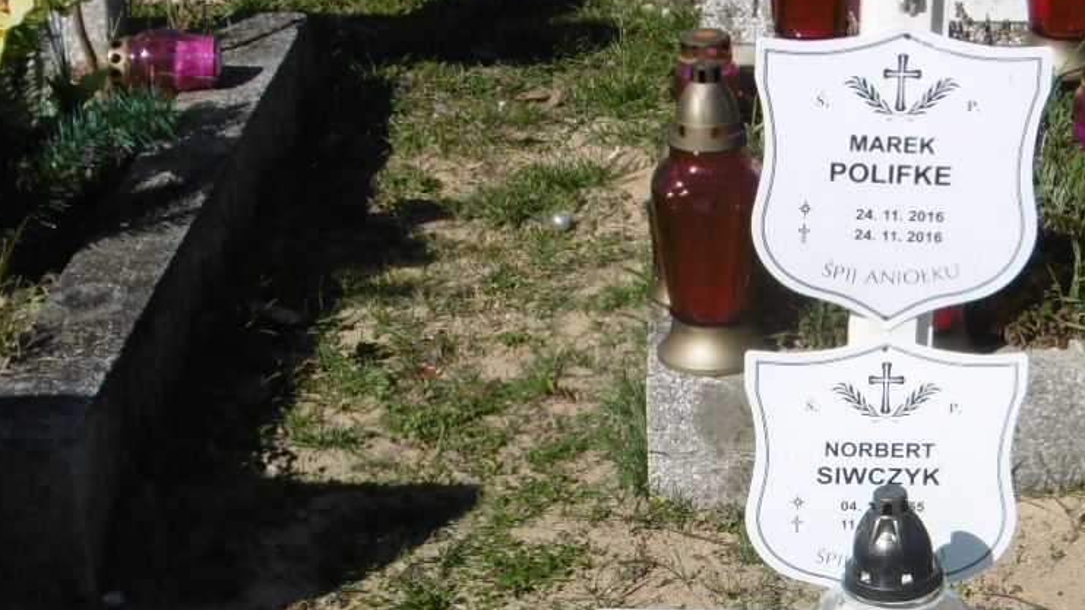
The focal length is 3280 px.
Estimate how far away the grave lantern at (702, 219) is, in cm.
335.4
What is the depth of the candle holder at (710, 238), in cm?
335.4
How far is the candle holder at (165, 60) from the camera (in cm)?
396.9
